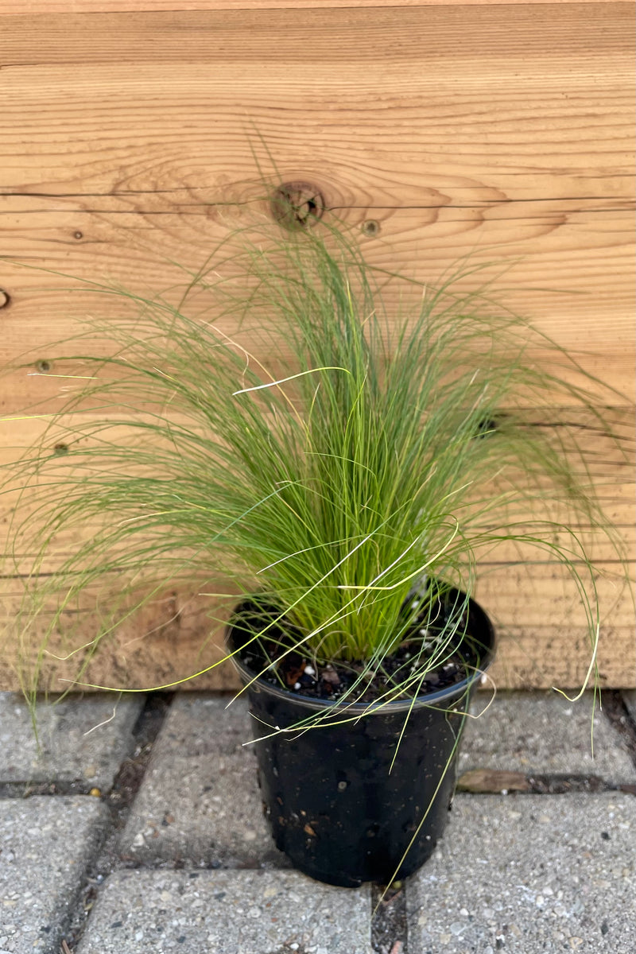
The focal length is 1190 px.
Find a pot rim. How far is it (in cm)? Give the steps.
Location: (378, 706)
Endpoints: (249, 691), (491, 662)
Span in pixels = √((491 - 249)² + (691 - 662)²) = 244 px
Real span ≈ 14.3 cm
Distance from the camera = focal length · real span / span in pixels = 1190 · 14.3 / 244 = 69.7 cm
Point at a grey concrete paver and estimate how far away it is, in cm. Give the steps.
Location: (202, 791)
Endpoints: (196, 865), (208, 696)
Span in pixels = √((208 - 196)² + (865 - 696)²) = 169 px
Real span ≈ 11.8 cm
Distance from the camera = focal length · real span / span in pixels = 1190 · 11.8 / 169 = 83.1 cm
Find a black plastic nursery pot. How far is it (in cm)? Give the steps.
Location: (359, 774)
Endpoints: (271, 829), (491, 660)
Span in pixels = √((491 - 271)² + (829 - 660)²) = 277 px
Real span ≈ 16.9 cm
Distance from the camera = focal length · real span / span in pixels = 1190 · 16.9 / 277 = 72.6 cm
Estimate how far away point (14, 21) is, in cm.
78.4
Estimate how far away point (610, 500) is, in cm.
87.4
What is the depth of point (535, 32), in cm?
78.5
